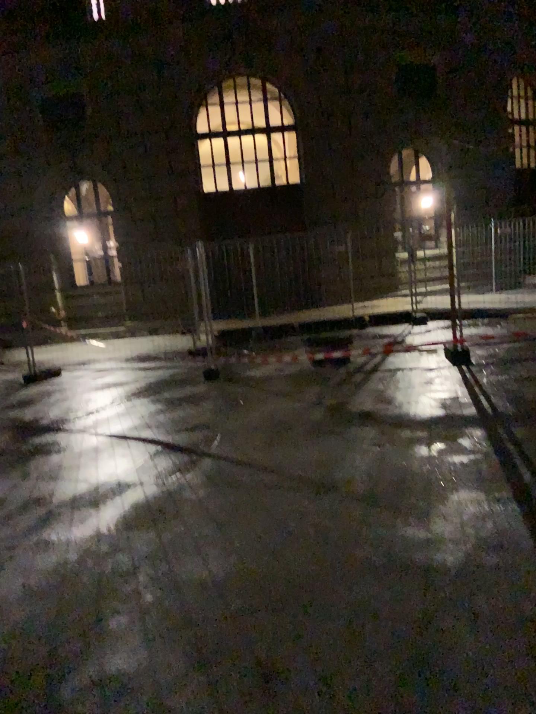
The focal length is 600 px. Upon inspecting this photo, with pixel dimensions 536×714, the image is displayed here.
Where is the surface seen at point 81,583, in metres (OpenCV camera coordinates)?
(-0.93, 1.17, 2.98)

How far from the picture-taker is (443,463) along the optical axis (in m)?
4.30

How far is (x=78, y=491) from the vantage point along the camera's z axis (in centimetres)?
434

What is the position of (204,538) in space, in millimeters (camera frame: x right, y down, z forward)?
(-355, 1065, 3350)

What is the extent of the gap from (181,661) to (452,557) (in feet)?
4.51

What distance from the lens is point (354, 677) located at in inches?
81.7

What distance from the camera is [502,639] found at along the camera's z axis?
2.23 m

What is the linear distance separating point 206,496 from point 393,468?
1350 mm

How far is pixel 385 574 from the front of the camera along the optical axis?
9.08 feet

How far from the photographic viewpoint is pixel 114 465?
483 centimetres

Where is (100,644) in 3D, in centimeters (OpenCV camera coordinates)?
(-68, 120, 242)

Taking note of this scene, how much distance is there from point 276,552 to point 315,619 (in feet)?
2.17

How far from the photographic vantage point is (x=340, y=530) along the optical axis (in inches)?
130

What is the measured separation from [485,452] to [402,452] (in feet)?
2.01

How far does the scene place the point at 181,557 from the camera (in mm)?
3135

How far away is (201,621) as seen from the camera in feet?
8.23
